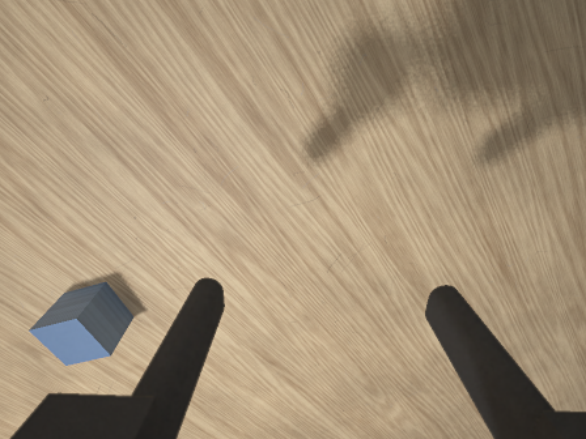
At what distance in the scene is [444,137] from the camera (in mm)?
165

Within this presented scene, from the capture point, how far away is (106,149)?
17.1 cm

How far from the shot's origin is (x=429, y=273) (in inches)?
8.05

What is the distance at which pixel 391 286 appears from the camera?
0.689ft

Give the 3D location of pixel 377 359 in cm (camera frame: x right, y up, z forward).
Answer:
(6.8, -11.3, 24.4)

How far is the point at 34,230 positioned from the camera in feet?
0.636

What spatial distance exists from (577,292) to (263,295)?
21.1 cm

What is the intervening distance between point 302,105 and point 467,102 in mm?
79

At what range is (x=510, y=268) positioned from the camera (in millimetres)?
202

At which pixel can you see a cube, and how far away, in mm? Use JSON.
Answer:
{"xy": [84, 324], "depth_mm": 185}

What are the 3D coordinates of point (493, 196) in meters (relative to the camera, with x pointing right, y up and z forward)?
(0.113, 0.011, 0.179)

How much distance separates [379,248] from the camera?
0.644 feet

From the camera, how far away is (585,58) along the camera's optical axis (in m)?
0.149
